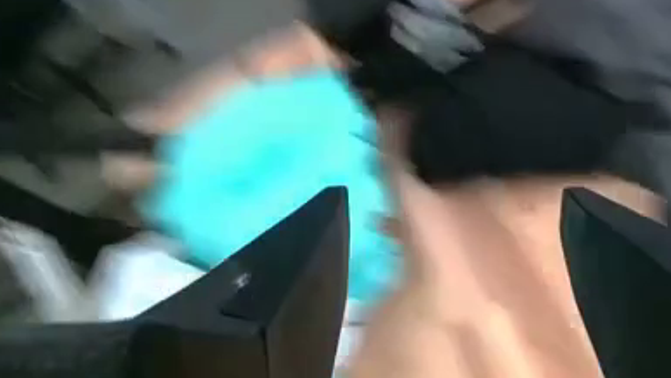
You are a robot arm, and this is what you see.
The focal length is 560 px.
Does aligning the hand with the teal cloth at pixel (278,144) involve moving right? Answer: Nope.
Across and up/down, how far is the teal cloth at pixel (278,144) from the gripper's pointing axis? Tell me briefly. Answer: Move the gripper 12.1cm to the left and 13.1cm down.
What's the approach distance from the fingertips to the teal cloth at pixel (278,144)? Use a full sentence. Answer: The gripper's remaining advance to be level with the teal cloth at pixel (278,144) is 33.0cm.
